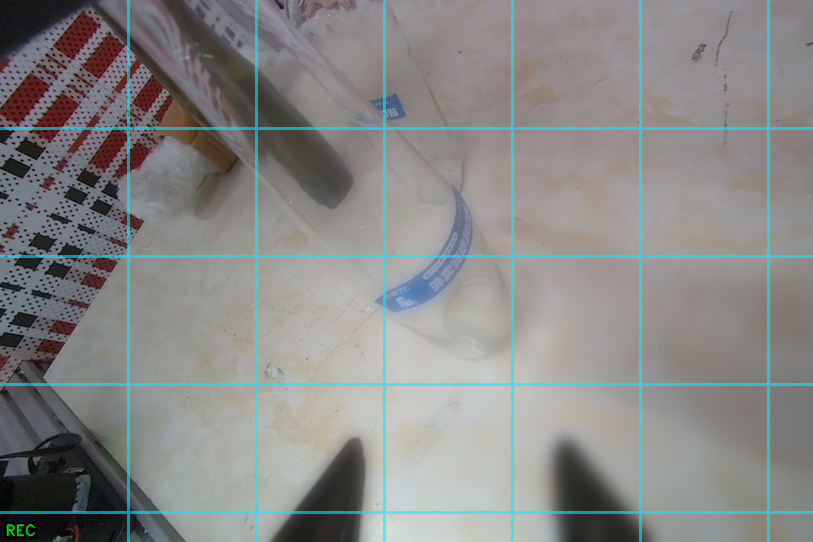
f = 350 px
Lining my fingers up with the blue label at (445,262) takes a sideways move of 0.5 cm left.
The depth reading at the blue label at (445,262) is 18.0 cm.
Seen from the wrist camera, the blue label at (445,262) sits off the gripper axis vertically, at 0.8 cm up.
